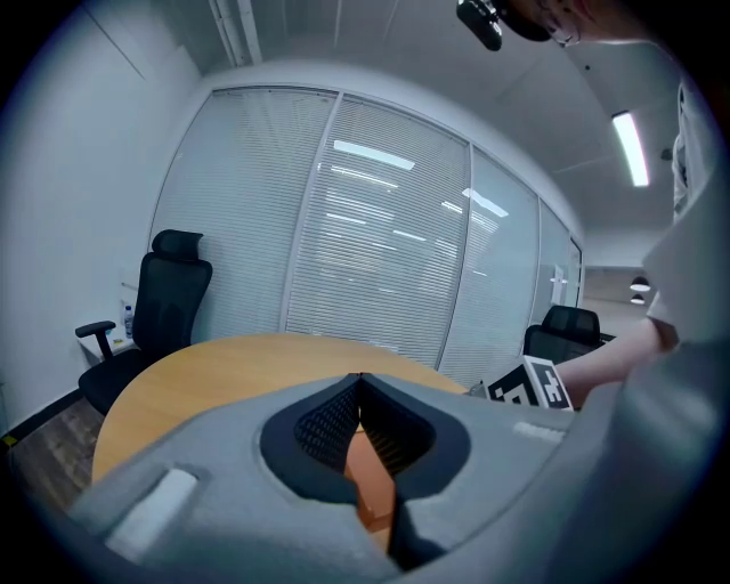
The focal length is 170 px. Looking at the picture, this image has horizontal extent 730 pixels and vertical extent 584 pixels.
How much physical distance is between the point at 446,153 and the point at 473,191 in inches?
14.40

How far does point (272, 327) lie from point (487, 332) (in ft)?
5.391

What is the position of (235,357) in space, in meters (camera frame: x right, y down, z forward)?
(-0.423, 0.229, 0.478)

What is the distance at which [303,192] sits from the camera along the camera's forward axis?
0.916m

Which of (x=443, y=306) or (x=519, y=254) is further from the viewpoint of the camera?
(x=519, y=254)

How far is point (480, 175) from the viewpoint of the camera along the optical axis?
1121 millimetres

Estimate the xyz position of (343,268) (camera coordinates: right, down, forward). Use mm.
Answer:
(-107, -122, 997)

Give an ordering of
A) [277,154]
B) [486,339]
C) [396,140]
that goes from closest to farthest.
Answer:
1. [277,154]
2. [396,140]
3. [486,339]

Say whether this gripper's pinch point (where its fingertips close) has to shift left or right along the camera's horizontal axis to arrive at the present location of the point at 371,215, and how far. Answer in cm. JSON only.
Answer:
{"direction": "right", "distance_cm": 4.7}

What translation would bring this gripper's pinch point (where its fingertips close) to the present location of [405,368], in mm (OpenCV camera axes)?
(176, 285, 569)

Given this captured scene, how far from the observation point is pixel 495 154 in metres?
1.132

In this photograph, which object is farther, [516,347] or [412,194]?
[516,347]

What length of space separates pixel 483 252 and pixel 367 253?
0.928 m

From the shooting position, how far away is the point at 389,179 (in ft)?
3.262

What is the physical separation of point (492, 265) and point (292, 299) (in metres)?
1.504

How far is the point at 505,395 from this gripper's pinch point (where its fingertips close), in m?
0.154

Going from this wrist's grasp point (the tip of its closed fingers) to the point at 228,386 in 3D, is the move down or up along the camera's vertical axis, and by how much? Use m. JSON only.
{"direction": "down", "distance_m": 0.196}

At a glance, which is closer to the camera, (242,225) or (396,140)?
(242,225)

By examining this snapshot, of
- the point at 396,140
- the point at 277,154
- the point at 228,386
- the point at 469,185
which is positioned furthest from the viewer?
the point at 469,185

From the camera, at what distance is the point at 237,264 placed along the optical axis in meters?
0.891

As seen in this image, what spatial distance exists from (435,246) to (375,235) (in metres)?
0.418

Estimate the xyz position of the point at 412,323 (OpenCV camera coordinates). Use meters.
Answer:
(0.334, 0.227, 1.110)

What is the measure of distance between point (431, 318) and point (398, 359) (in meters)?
0.498

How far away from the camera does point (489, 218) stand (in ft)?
3.819

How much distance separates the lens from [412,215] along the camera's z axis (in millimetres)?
1043

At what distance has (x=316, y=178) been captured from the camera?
91.5 cm

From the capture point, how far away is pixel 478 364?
1.267 m
